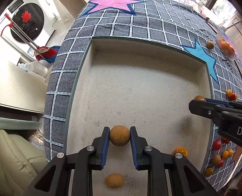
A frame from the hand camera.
Query: What's the range from the camera to the surface at (194,100)? No need to be exact. Tell me briefly.
Result: From where the picture was taken, the surface at (194,100) is about 10 cm away.
Query: Quick one: how much further out is the surface at (133,58) than the surface at (167,113)? No need to be exact. Tell me briefly.
Result: Measured from the camera, the surface at (133,58) sits behind the surface at (167,113) by 2 cm.
Query: How much distance separates the camera from the surface at (94,108)? No need to be exact. Tell me briefly.
Result: From where the picture was taken, the surface at (94,108) is about 14 cm away.
Query: The tray at (90,61) is how far from the camera? No need to be exact. Tell me briefly.
Result: Looking through the camera, the tray at (90,61) is about 14 cm away.
Query: What's the distance from my viewpoint to the surface at (66,110)? No need to be exact. Tell me briefly.
Result: The surface at (66,110) sits 14 cm from the camera.
Query: What depth does the camera see the surface at (166,134) at? No need to be exact. Tell me briefly.
Result: The surface at (166,134) lies at roughly 13 cm from the camera.
Query: Looking at this photo, what's the depth of the surface at (190,70)? No need to be exact. Tell me briefly.
Result: In camera coordinates, the surface at (190,70) has a depth of 15 cm.
